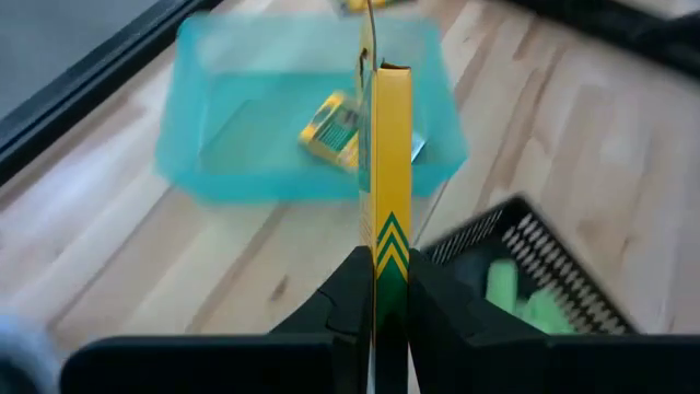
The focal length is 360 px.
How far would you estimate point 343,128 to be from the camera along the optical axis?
1.197 ft

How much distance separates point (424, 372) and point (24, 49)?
0.541 metres

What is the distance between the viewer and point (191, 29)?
13.74 inches

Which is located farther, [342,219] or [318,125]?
[318,125]

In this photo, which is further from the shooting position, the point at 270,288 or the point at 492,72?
the point at 492,72

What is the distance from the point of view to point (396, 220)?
9.0 cm

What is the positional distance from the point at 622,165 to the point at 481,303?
0.414 meters

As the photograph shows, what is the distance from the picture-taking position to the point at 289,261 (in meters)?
0.315

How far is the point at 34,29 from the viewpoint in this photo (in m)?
0.412

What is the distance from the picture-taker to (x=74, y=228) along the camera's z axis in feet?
1.035

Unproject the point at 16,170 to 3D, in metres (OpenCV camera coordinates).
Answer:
(-0.320, -0.029, 0.334)

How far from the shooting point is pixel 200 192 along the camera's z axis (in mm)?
314

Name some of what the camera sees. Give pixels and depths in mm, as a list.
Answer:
- yellow-and-green crayon box [392,164]: 90 mm

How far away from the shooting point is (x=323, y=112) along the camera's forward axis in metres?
0.373

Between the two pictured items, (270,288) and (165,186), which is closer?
(270,288)

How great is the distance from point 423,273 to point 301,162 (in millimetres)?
287

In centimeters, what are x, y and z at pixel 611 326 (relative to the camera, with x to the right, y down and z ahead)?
(19.6, 9.6, 26.6)

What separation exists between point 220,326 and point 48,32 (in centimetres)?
40.9
